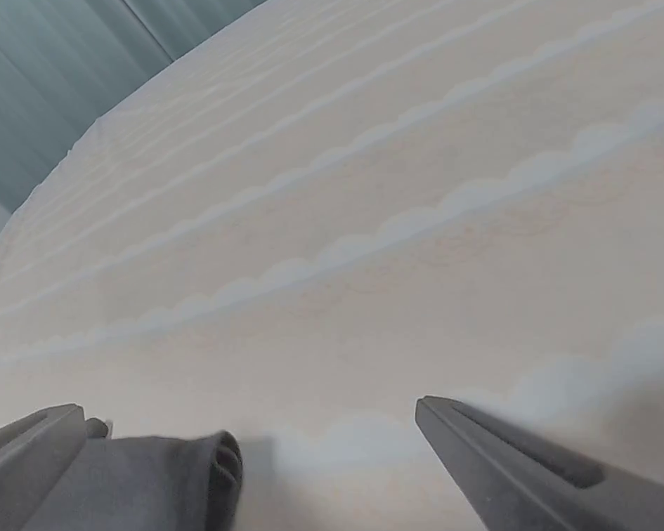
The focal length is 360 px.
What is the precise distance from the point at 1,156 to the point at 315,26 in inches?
84.62

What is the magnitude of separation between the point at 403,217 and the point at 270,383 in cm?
8.5

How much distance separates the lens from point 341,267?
153mm

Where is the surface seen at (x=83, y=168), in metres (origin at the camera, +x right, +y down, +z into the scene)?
(-0.489, -0.190, 0.597)

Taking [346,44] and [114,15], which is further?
[114,15]

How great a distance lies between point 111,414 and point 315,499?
11.6 cm

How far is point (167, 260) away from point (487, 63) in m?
0.232

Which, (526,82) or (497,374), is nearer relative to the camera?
(497,374)

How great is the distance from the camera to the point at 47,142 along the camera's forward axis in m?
1.465

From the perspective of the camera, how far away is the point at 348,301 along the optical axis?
0.463 feet

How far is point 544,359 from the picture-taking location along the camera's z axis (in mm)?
99

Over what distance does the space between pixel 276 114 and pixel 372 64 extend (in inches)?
3.43

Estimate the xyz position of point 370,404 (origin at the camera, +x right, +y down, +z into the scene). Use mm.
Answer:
(13, 43, 113)

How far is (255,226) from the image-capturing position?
19.9 centimetres

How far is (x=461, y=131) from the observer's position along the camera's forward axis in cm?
17.0

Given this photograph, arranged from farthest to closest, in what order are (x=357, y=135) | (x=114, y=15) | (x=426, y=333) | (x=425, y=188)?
(x=114, y=15) → (x=357, y=135) → (x=425, y=188) → (x=426, y=333)

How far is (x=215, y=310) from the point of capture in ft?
0.559

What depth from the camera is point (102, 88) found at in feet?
4.340

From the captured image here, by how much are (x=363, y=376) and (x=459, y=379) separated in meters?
0.030

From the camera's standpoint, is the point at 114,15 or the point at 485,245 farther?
the point at 114,15

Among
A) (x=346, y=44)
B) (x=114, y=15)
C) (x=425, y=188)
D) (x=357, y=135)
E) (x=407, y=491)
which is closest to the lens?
(x=407, y=491)

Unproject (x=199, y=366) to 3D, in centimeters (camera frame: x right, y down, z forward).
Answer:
(-5.7, 4.6, 15.2)

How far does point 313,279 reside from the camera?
156 mm
